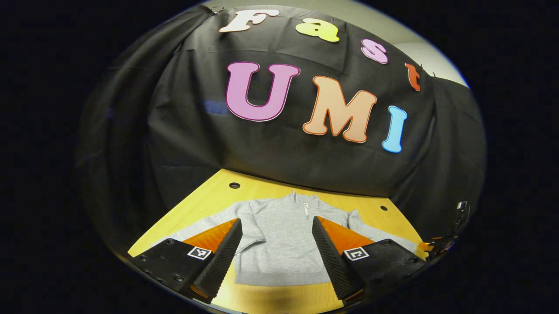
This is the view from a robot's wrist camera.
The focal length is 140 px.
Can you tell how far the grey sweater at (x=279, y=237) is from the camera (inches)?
Around 15.0 in
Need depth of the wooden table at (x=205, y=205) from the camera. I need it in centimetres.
Around 44.8 cm
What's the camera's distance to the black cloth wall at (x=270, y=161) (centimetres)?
Around 67.2 cm
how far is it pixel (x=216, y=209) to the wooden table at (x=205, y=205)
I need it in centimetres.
Around 5.0 cm
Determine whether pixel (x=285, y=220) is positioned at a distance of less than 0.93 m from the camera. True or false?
True
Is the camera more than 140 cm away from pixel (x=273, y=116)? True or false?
False
